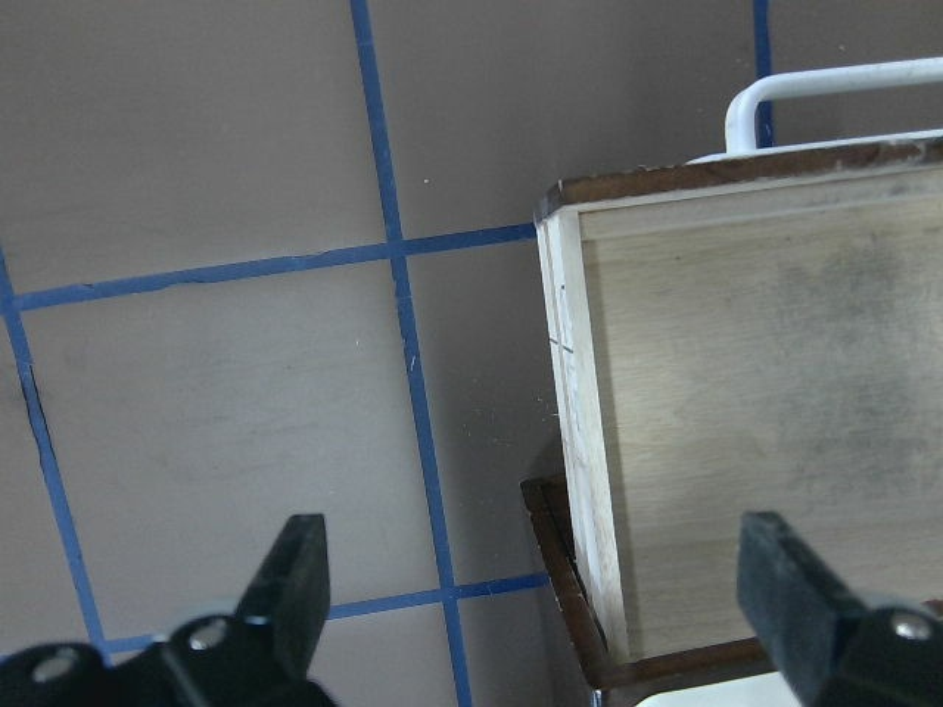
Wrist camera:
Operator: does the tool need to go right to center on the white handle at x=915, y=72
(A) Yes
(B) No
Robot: A
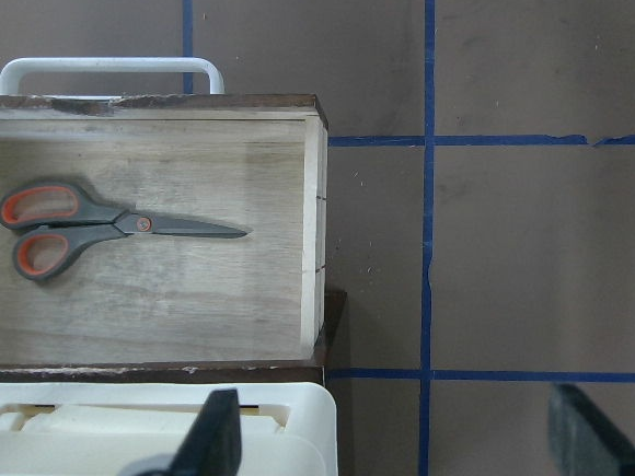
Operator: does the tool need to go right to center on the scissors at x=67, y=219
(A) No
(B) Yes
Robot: A
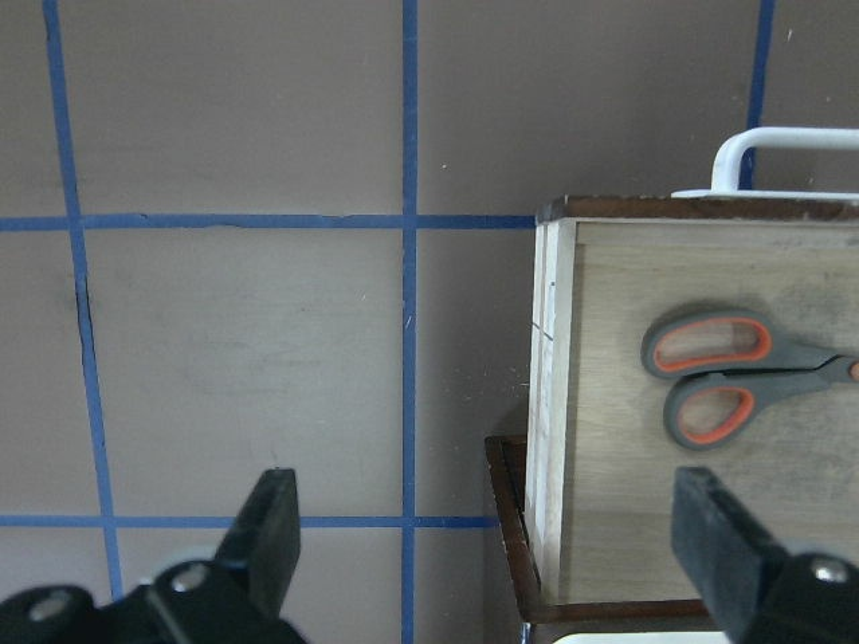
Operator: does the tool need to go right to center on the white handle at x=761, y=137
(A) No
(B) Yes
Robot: B
